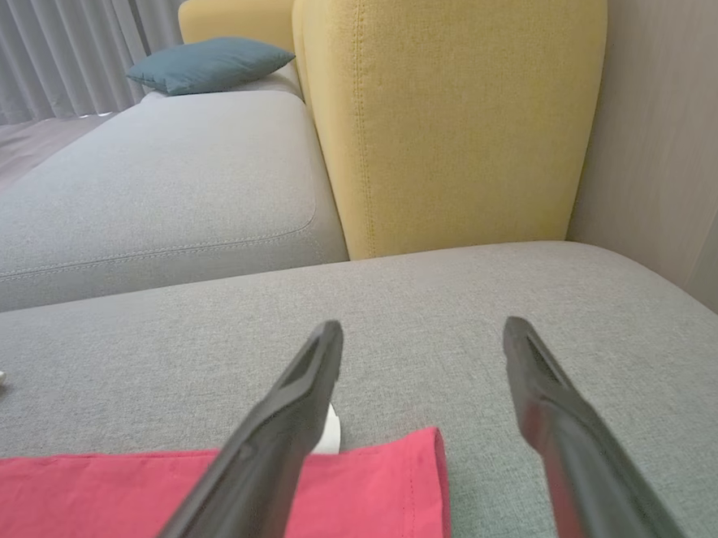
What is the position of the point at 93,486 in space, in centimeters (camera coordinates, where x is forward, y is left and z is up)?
(19.5, 12.4, -10.2)

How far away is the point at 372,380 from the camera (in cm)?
24.1

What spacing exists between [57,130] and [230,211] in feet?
10.04

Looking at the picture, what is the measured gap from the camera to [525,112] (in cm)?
42.8

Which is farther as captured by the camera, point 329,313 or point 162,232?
point 162,232

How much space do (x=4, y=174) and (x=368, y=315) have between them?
8.279 feet

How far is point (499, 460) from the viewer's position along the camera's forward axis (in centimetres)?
18.6

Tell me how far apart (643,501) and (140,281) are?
562 millimetres

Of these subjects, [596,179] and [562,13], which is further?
[596,179]

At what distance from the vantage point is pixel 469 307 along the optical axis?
0.30 meters

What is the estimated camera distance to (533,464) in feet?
0.60

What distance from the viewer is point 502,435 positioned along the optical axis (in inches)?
7.81

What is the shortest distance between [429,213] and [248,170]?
0.35 metres

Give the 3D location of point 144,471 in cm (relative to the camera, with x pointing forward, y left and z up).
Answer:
(19.8, 10.2, -9.8)

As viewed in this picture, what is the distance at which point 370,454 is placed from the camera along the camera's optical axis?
0.19 m

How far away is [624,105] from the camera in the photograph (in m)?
0.43

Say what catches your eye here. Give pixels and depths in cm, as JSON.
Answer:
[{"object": "teal pillow", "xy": [209, 66], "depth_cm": 147.8}, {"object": "pale wall", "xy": [708, 137], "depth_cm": 33.6}, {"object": "yellow backrest", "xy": [450, 114], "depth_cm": 42.3}]

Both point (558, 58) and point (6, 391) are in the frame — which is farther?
point (558, 58)
